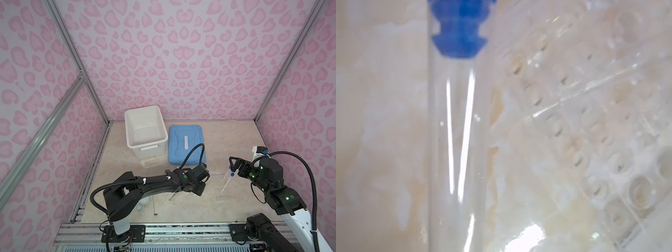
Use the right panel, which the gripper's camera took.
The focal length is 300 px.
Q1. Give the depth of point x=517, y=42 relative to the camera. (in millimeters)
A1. 169 millimeters

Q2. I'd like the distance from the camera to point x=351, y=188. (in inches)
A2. 5.1 inches

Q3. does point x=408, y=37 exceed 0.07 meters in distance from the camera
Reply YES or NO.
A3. YES

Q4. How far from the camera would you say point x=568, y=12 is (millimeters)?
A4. 182 millimeters

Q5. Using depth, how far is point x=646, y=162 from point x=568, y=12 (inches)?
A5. 3.6 inches

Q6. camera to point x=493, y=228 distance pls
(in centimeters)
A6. 15.1 centimeters

